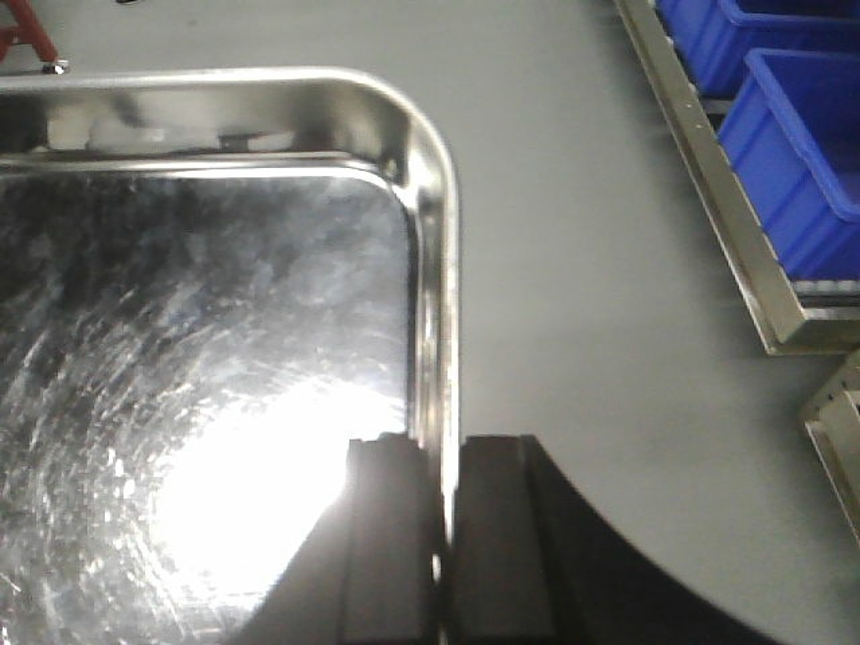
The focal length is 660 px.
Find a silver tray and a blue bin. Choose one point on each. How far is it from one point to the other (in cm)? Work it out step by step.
Silver tray: at (229, 254), depth ~ 16.7 cm
Blue bin: at (789, 133), depth ~ 121.5 cm
Offset in the image plane ~ 76.2 cm
Depth offset = 121.5 - 16.7 = 104.8 cm
Total distance = sqrt(offset in the image plane**2 + depth offset**2) = sqrt(76.2**2 + 104.8**2) = 129.6 cm
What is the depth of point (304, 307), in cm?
15.8
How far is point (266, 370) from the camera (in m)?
0.149
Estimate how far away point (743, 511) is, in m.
1.113
